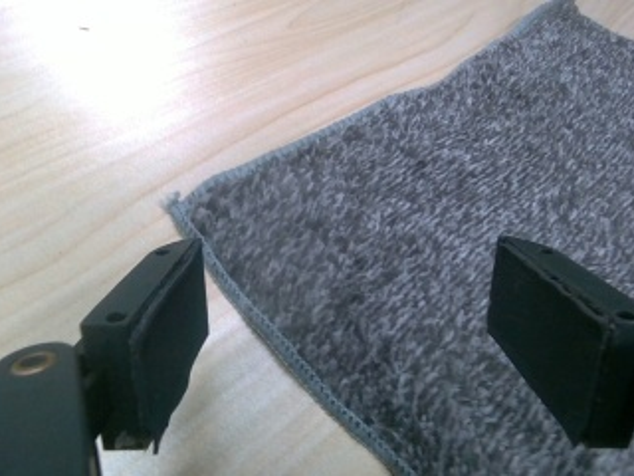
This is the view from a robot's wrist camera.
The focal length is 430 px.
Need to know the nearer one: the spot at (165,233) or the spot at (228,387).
spot at (228,387)
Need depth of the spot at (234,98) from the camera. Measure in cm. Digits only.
18.8
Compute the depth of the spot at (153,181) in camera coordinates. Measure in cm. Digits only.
15.6
